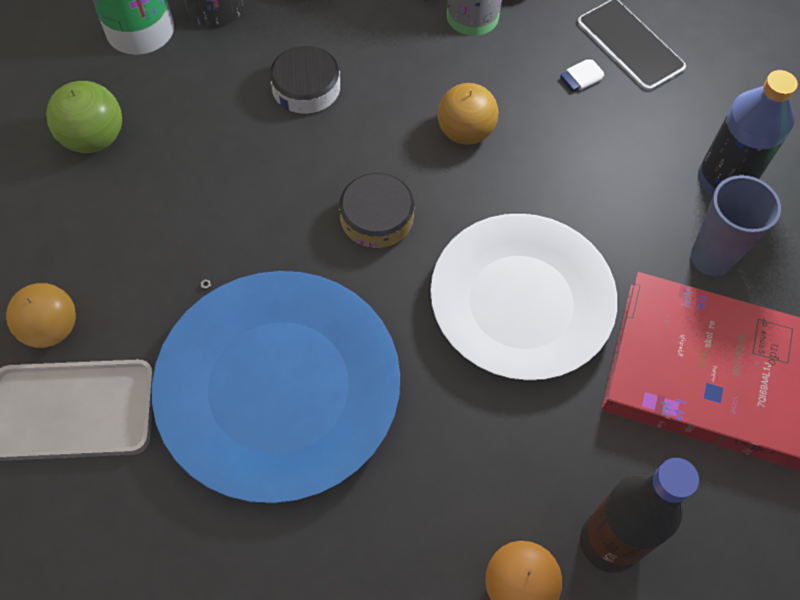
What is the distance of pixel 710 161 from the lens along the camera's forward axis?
3.395ft

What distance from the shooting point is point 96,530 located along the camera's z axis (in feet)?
2.881

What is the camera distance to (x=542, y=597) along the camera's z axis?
79.9 cm

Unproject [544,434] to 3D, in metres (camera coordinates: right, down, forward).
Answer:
(0.150, 0.139, 0.928)

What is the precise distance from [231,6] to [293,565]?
703mm

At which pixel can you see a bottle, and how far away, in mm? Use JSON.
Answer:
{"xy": [750, 132], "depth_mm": 954}

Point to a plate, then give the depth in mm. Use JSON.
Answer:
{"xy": [524, 296], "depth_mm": 995}

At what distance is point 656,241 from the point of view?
1034 mm

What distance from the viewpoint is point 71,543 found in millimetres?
872

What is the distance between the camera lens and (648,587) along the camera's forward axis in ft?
2.823

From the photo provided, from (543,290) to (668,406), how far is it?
18.6 cm

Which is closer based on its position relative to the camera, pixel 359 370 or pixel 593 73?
pixel 359 370

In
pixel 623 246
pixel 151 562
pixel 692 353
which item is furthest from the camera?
pixel 623 246

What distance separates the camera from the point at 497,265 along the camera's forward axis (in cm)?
101.3

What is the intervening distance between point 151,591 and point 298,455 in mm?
188

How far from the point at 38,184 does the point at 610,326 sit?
681 mm

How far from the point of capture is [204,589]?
855 millimetres

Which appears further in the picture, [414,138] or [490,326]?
[414,138]

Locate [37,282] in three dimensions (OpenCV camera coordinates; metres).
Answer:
(-0.405, -0.020, 1.000)
